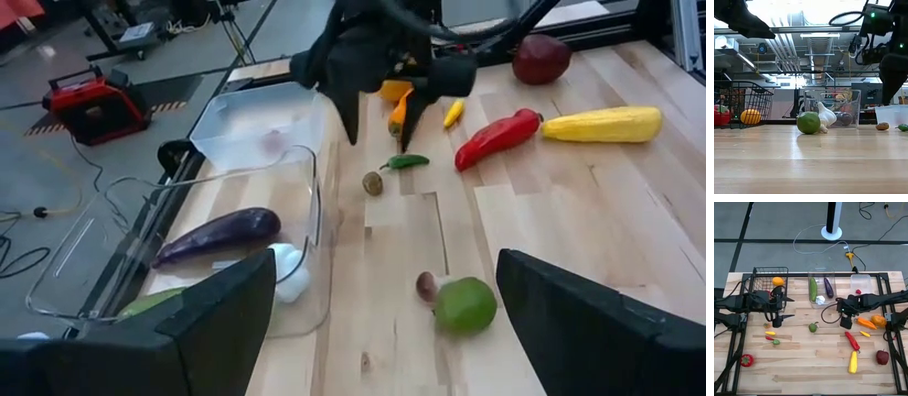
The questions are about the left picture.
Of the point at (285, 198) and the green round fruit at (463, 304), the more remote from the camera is the point at (285, 198).
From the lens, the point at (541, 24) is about 64.3cm away.
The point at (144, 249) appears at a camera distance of 44.5cm.
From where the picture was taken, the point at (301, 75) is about 36.8cm away.
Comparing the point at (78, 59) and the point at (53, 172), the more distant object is the point at (78, 59).
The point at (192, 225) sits 48.2cm from the camera.
